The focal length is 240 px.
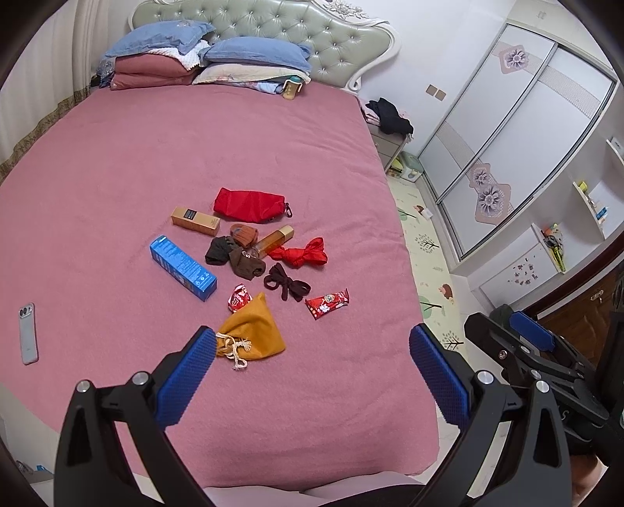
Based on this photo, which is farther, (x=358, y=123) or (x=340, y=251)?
(x=358, y=123)

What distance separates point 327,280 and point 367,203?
0.367 meters

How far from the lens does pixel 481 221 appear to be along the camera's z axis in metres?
1.374

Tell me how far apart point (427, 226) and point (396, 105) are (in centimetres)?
108.9

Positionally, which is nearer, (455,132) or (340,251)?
(340,251)

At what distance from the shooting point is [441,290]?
4.748ft

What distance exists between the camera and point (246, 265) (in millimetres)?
526

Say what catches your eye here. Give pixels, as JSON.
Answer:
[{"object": "phone", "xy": [28, 334]}]

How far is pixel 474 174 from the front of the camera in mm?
1431

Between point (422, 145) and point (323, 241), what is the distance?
2.029m

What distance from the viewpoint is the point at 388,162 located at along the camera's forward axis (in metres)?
1.826

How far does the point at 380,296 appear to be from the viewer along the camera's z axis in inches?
23.99

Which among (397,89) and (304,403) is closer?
(304,403)

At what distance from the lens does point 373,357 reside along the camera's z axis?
510mm

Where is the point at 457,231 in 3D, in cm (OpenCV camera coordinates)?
(111.3, -22.5, 160.5)

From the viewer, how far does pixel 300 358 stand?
46.0 centimetres

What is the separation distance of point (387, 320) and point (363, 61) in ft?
5.771

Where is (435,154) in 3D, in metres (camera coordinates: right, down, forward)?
(1.136, -0.987, 1.855)
